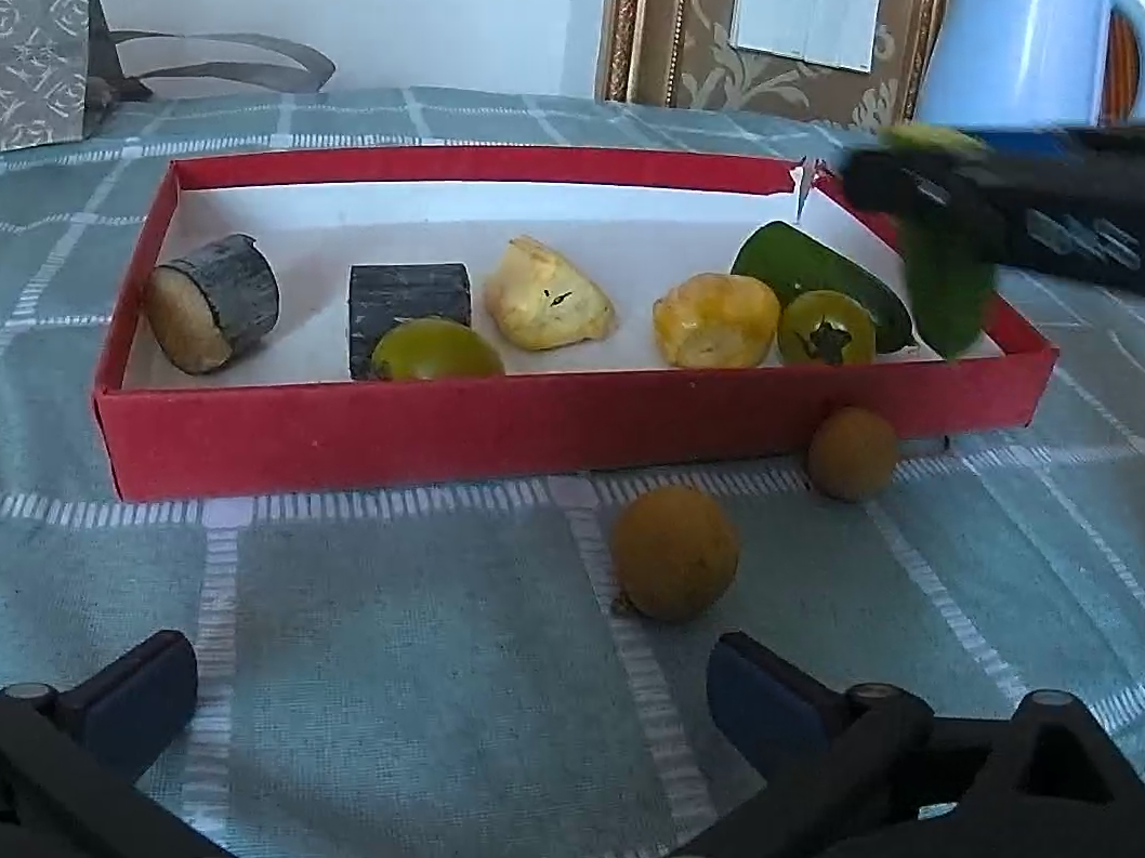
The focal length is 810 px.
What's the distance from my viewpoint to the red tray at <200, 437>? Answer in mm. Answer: Somewhere near 186 mm.
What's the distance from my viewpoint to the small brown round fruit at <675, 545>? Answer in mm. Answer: Somewhere near 168 mm.
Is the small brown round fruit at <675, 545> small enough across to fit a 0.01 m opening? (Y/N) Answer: N
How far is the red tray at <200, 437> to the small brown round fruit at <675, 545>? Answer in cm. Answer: About 11.1 cm, straight-line.
